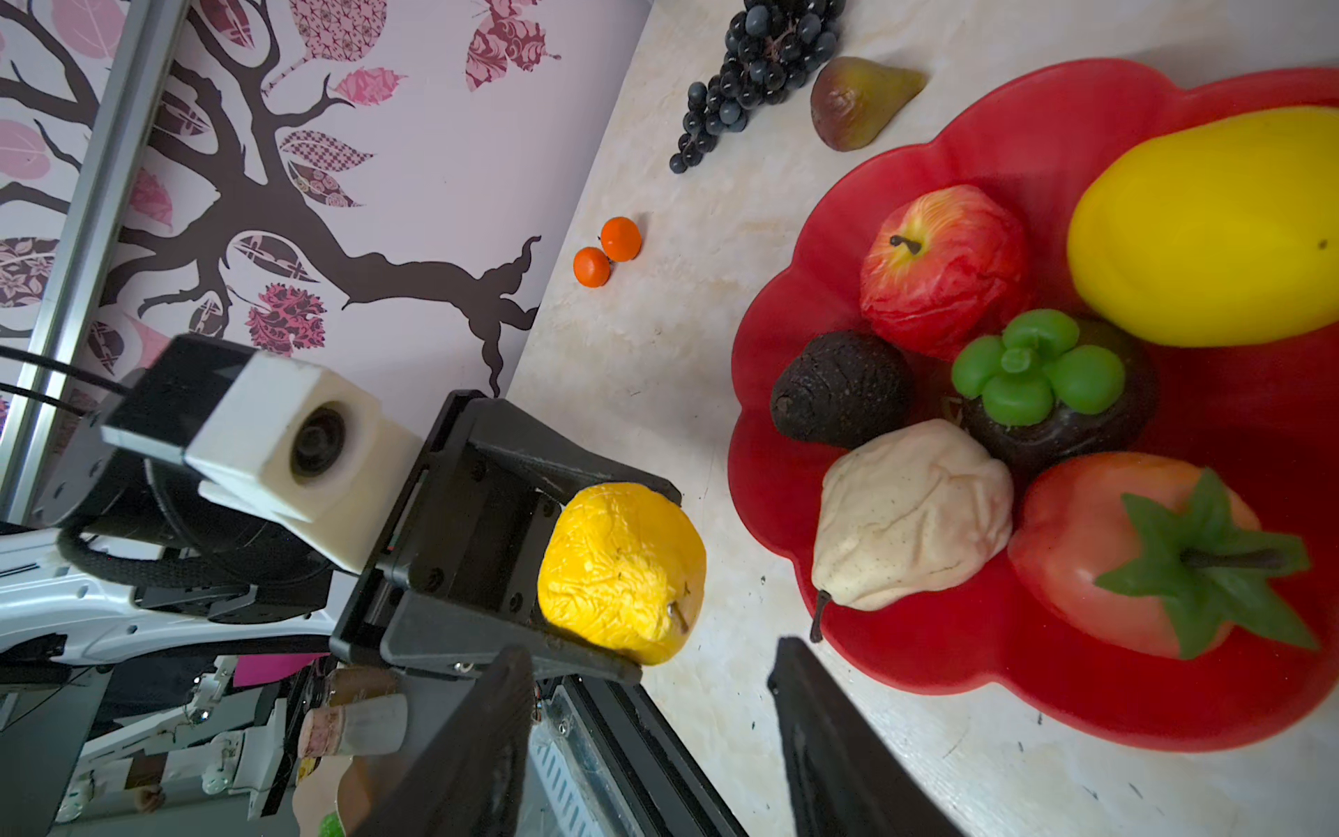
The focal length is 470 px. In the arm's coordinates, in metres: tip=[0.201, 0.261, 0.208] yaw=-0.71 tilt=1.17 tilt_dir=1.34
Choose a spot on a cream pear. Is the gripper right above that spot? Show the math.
Cream pear: pixel (911, 513)
Going straight down, the gripper lands at: (932, 675)
Gap right in the image ≈ 0.014 m (measured in the arm's xy plane; from this camera angle, the point appears left of the landing spot)
Gap up in the image ≈ 0.053 m
Image right, in the arm's axes = (cos(yaw), sin(yaw)) = (cos(-0.71), sin(-0.71)) = (0.758, -0.652)
Image up, in the arm's axes = (-sin(yaw), cos(yaw)) = (0.652, 0.758)
Move = gap right · image right + gap up · image up = 0.014 · (0.758, -0.652) + 0.053 · (0.652, 0.758) = (0.045, 0.031) m
New position = tip + move = (0.201, 0.261) + (0.045, 0.031) = (0.246, 0.292) m
Length of the move = √(0.045² + 0.031²) = 0.055 m
Lined up (within 0.02 m)? 0.055 ≥ 0.02, so no
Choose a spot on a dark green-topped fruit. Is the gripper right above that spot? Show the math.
Dark green-topped fruit: pixel (1042, 390)
Going straight down, the gripper lands at: (932, 675)
Gap right in the image ≈ 0.066 m
Gap up in the image ≈ 0.086 m
Image right, in the arm's axes = (cos(yaw), sin(yaw)) = (cos(-0.71), sin(-0.71)) = (0.758, -0.652)
Image up, in the arm's axes = (-sin(yaw), cos(yaw)) = (0.652, 0.758)
Move = gap right · image right + gap up · image up = 0.066 · (0.758, -0.652) + 0.086 · (0.652, 0.758) = (0.106, 0.022) m
New position = tip + move = (0.201, 0.261) + (0.106, 0.022) = (0.307, 0.283) m
Length of the move = √(0.106² + 0.022²) = 0.108 m
Lined up (within 0.02 m)? 0.108 ≥ 0.02, so no
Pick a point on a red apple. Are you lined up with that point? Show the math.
Red apple: pixel (942, 269)
Going straight down, the gripper lands at: (932, 675)
Gap right in the image ≈ 0.051 m
Gap up in the image ≈ 0.142 m
Image right, in the arm's axes = (cos(yaw), sin(yaw)) = (cos(-0.71), sin(-0.71)) = (0.758, -0.652)
Image up, in the arm's axes = (-sin(yaw), cos(yaw)) = (0.652, 0.758)
Move = gap right · image right + gap up · image up = 0.051 · (0.758, -0.652) + 0.142 · (0.652, 0.758) = (0.131, 0.074) m
New position = tip + move = (0.201, 0.261) + (0.131, 0.074) = (0.332, 0.335) m
Length of the move = √(0.131² + 0.074²) = 0.150 m
Lined up (within 0.02 m)? 0.150 ≥ 0.02, so no
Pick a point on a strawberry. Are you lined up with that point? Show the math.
Strawberry: pixel (1130, 550)
Going straight down, the gripper lands at: (932, 675)
Gap right in the image ≈ 0.071 m
Gap up in the image ≈ 0.031 m
Image right, in the arm's axes = (cos(yaw), sin(yaw)) = (cos(-0.71), sin(-0.71)) = (0.758, -0.652)
Image up, in the arm's axes = (-sin(yaw), cos(yaw)) = (0.652, 0.758)
Move = gap right · image right + gap up · image up = 0.071 · (0.758, -0.652) + 0.031 · (0.652, 0.758) = (0.074, -0.023) m
New position = tip + move = (0.201, 0.261) + (0.074, -0.023) = (0.275, 0.238) m
Length of the move = √(0.074² + (-0.023)²) = 0.077 m
Lined up (within 0.02 m)? 0.077 ≥ 0.02, so no
